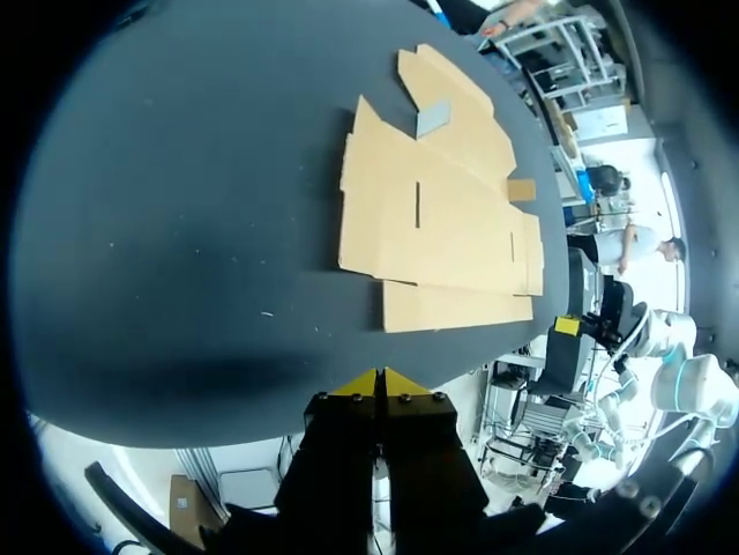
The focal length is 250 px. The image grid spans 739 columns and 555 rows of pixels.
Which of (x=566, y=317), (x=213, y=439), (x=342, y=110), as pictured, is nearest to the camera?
(x=213, y=439)

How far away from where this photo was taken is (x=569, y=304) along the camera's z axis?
0.902 m

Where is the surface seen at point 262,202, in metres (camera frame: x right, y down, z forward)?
(-0.071, -0.050, 0.129)

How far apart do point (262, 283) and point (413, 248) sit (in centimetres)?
12.2

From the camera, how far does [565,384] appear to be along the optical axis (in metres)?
0.887

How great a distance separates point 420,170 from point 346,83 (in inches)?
4.33

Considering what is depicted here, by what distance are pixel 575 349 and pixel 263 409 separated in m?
1.281

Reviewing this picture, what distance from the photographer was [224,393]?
0.368 feet

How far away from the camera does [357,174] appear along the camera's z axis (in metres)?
0.149

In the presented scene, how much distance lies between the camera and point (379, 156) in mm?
175

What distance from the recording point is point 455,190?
0.238 metres

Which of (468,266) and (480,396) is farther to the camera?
(480,396)

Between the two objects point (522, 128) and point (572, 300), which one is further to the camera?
point (572, 300)

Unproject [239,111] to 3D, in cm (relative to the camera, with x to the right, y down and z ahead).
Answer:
(-9.5, -11.9, 11.3)

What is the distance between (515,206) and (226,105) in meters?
0.396

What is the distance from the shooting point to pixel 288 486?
0.045 m

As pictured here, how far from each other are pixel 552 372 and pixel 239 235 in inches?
53.92

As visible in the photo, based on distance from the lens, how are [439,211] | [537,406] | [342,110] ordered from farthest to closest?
[537,406], [439,211], [342,110]

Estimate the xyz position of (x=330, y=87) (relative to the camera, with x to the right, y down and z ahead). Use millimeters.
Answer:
(-41, -168, 152)

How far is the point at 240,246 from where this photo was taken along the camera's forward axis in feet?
0.401

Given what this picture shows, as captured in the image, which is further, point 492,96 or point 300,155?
point 492,96

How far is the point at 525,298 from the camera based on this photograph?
1.070ft

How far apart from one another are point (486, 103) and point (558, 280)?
1.459ft
